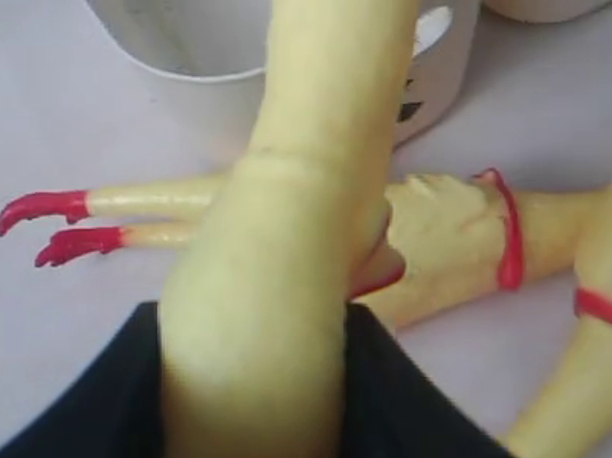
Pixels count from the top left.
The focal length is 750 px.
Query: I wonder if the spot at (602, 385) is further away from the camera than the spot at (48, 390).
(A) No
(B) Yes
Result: (A)
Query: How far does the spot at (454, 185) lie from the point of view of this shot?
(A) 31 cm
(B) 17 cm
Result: (A)
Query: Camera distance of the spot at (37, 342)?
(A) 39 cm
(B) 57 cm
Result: (A)
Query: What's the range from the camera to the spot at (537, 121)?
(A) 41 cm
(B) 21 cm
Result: (A)
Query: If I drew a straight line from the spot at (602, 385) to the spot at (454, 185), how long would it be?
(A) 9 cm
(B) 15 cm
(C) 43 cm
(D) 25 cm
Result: (A)
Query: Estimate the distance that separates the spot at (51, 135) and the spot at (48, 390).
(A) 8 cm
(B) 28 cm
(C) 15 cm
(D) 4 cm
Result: (C)
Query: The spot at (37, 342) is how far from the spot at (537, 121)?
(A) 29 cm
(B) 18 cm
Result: (A)
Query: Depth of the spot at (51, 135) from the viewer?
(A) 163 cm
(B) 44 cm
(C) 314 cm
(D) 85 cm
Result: (B)
